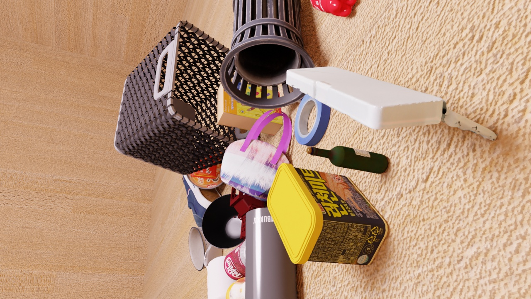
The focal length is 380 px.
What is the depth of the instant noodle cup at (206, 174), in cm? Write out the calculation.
Edge pixels: (187, 176), (220, 164)
Real size ≈ 10.5 cm
Apparent size = √((220 − 187)² + (176 − 164)²) = 35 px
Distance from the camera = focal length × real size / apparent size = 380 × 10.5 / 35 = 114.0 cm
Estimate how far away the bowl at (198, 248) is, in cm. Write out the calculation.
Edge pixels: (195, 226), (200, 270)
Real size ≈ 11.9 cm
Apparent size = √((200 − 195)² + (270 − 226)²) = 44 px
Distance from the camera = focal length × real size / apparent size = 380 × 11.9 / 44 = 102.8 cm
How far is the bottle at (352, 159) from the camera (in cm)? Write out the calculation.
Edge pixels: (307, 150), (388, 164)
Real size ≈ 9.7 cm
Apparent size = √((388 − 307)² + (164 − 150)²) = 82 px
Distance from the camera = focal length × real size / apparent size = 380 × 9.7 / 82 = 45.0 cm
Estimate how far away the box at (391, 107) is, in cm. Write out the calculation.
Edge pixels: (285, 78), (494, 138)
Real size ≈ 22.3 cm
Apparent size = √((494 − 285)² + (138 − 78)²) = 217 px
Distance from the camera = focal length × real size / apparent size = 380 × 22.3 / 217 = 39.1 cm
